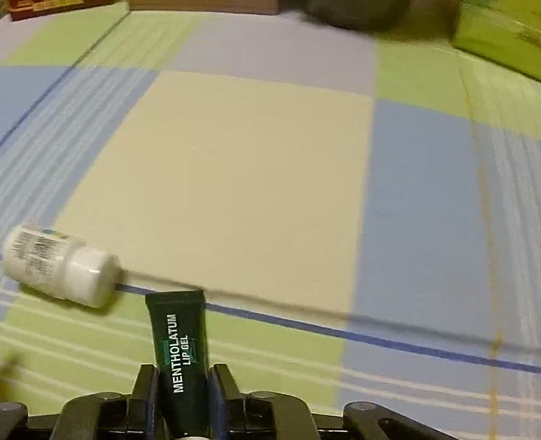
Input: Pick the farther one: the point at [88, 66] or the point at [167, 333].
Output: the point at [88, 66]
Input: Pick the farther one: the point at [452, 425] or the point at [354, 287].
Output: the point at [354, 287]
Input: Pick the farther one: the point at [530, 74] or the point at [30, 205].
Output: the point at [530, 74]
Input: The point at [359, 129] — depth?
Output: around 0.26 m
